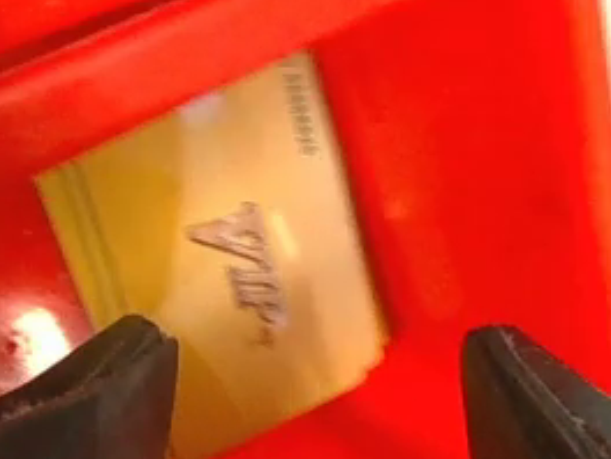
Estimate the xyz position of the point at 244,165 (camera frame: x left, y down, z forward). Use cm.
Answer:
(1.2, -1.3, 18.6)

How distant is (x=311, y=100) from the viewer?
19.0 centimetres

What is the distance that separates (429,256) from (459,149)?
0.108 feet

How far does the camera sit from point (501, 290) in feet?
0.566

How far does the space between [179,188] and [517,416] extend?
0.301 ft

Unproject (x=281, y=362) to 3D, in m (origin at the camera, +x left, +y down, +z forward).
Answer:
(0.005, 0.029, 0.202)

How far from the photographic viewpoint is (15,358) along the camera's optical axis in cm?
17.4

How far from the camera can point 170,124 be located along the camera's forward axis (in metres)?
0.176

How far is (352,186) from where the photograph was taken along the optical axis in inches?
7.87

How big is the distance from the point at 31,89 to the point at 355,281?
124 millimetres

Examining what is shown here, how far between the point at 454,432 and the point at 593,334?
48 millimetres

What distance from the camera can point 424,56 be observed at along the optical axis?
0.157m

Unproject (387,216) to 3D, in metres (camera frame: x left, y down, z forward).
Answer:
(-0.018, -0.003, 0.196)

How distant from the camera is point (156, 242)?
0.594 ft

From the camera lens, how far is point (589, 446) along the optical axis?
3.53 inches

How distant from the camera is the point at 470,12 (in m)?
0.143
